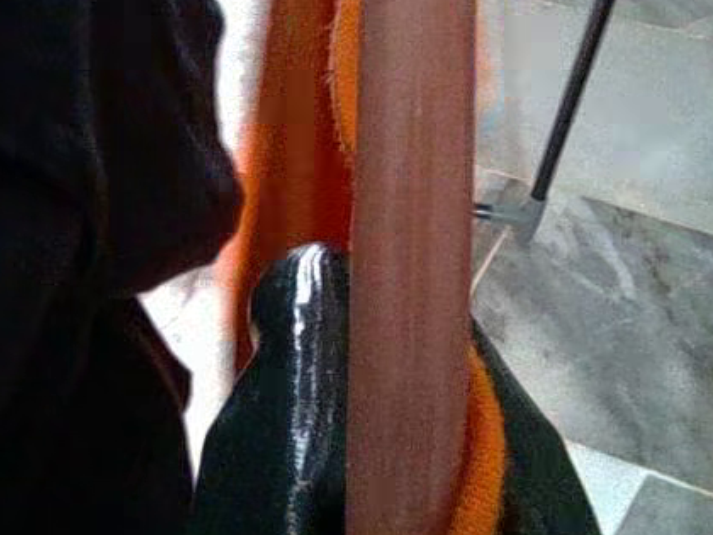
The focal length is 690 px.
Point (505, 155) is it farther from camera than point (593, 466)? Write 1 for yes and 0 for no.
Answer: 1
Point (538, 270) — depth? (in metres)
Answer: Point (538, 270) has a depth from the camera of 0.844 metres.
How far off is point (564, 328) from whoever took this picture? (in metres)
Answer: Seen from the camera, point (564, 328) lies at a depth of 0.818 metres.
From this vantage point, how far off is point (683, 250)? (in metres)
Answer: Looking through the camera, point (683, 250) is about 0.869 metres away.
the depth at point (615, 174)? (in metres)
Answer: The distance from the camera to point (615, 174) is 0.903 metres.
